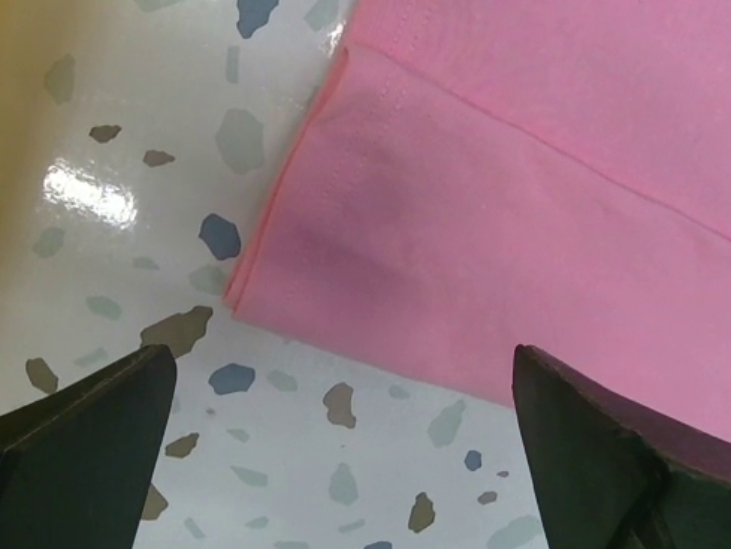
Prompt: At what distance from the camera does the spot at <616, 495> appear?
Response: Somewhere near 8.8 cm.

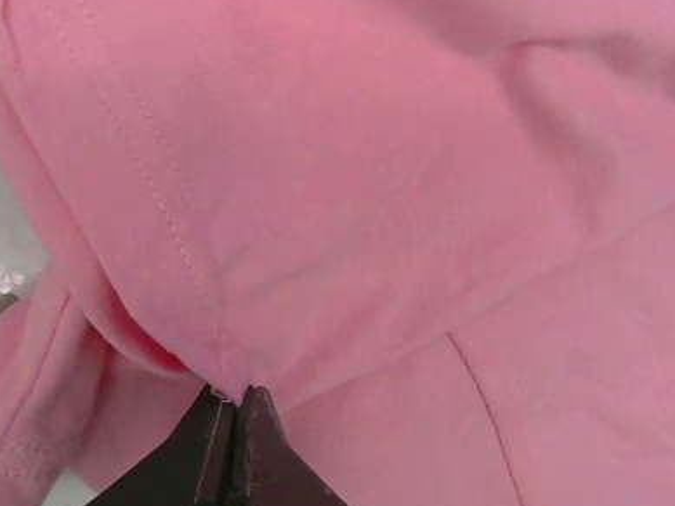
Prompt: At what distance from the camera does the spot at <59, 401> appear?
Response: Somewhere near 14.4 cm.

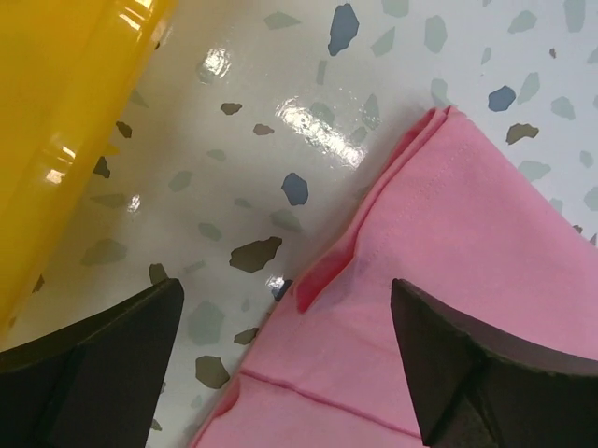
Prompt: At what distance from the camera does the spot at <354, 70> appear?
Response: Somewhere near 16.5 cm.

